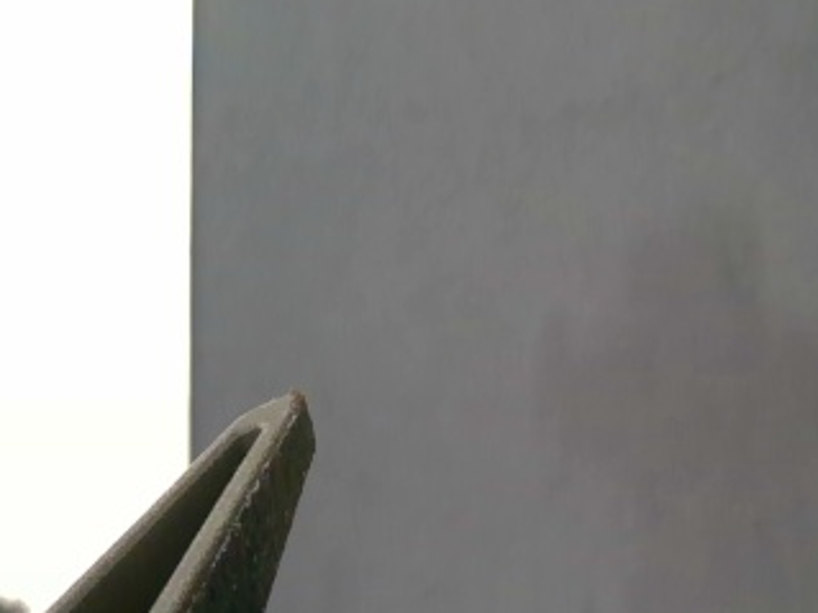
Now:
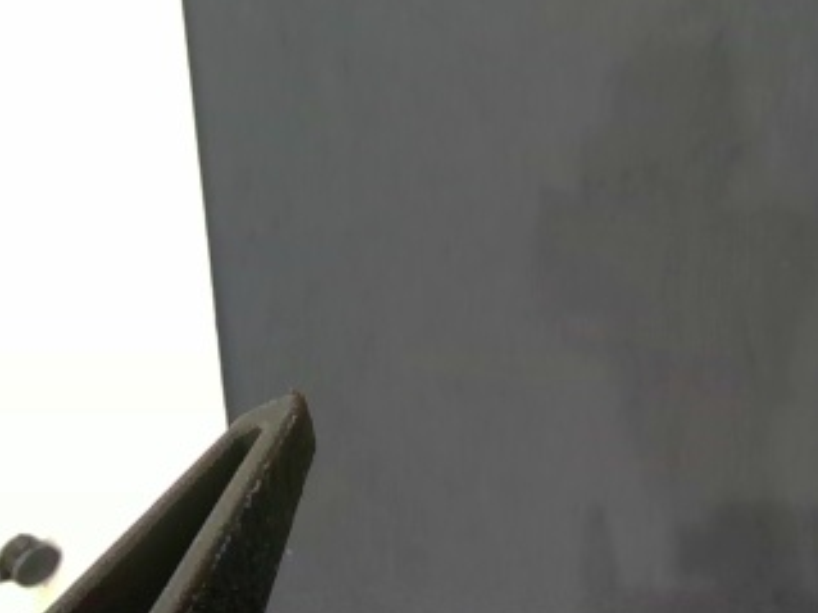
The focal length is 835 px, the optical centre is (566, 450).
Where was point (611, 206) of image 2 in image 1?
[590, 132]
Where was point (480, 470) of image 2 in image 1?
[442, 394]
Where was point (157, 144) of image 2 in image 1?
[148, 90]
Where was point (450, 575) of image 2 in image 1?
[402, 506]
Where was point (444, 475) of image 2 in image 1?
[404, 400]
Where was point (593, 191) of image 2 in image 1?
[572, 118]
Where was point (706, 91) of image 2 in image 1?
[687, 24]
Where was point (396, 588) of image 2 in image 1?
[343, 520]
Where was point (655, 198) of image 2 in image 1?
[634, 123]
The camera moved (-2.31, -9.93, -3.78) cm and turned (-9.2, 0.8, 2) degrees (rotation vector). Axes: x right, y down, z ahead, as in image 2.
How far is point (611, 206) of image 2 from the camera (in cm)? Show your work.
Same point in image 1: (590, 132)
Lens distortion: small
With the camera's turn undone = (590, 132) rotated by (9.2, -0.8, -2) degrees = (565, -33)
Shift in y = -33 - 206 = -239 px
Pixels from centre = -33 - 450 = -483 px
Depth = (focal length × move down - pixels from centre × move ahead) / shift = (835 × (-9.93) - (-483) × (-3.78)) / (-239) = (-8291.55 - 1825.74) / (-239) = -10117.29 / (-239) = 42.3 cm
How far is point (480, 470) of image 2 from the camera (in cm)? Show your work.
Same point in image 1: (442, 394)
Lens distortion: small
With the camera's turn undone = (442, 394) rotated by (9.2, -0.8, -2) degrees = (423, 261)
Shift in y = 261 - 470 = -209 px
Pixels from centre = 261 - 450 = -189 px
Depth = (focal length × move down - pixels from centre × move ahead) / shift = (835 × (-9.93) - (-189) × (-3.78)) / (-209) = (-8291.55 - 714.42) / (-209) = -9005.97 / (-209) = 43.1 cm
